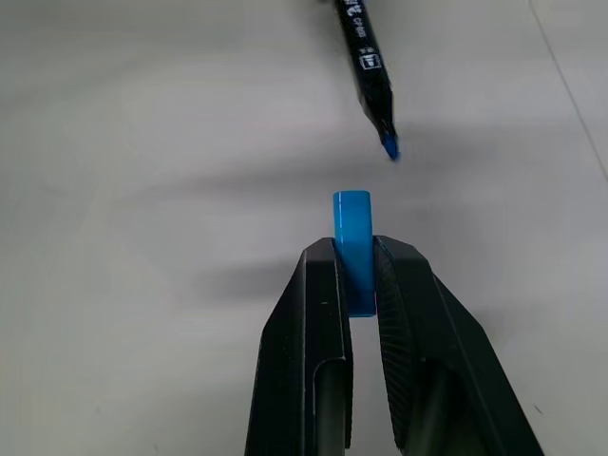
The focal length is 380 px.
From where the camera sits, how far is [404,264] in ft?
0.250

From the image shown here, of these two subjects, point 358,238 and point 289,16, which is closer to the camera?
point 358,238

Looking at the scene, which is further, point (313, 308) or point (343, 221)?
point (343, 221)

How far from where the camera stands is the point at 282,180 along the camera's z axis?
0.178 m

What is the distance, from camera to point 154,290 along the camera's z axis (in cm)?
14.8

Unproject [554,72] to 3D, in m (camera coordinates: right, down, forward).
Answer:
(0.173, -0.105, 0.250)

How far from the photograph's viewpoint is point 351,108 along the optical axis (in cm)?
19.9

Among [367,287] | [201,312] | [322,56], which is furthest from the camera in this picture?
[322,56]

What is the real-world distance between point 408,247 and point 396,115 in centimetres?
13.8

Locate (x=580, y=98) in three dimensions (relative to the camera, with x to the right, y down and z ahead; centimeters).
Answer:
(18.9, -8.7, 24.9)

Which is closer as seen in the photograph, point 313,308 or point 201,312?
point 313,308

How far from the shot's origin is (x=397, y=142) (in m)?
0.192

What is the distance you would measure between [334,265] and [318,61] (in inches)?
6.28

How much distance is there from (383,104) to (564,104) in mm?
143

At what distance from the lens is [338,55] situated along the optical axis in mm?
208

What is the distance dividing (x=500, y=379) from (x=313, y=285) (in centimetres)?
3.5

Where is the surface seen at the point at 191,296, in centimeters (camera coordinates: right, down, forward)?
(-4.3, 2.8, 14.9)

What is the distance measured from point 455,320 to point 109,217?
13.9 cm

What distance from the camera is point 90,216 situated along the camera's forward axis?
0.501ft

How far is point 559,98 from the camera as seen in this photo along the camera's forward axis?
0.243 m

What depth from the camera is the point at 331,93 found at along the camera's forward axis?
0.199 meters

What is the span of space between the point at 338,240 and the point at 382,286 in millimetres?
16

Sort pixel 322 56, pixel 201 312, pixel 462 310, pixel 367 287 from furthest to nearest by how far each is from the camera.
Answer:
pixel 322 56, pixel 201 312, pixel 367 287, pixel 462 310
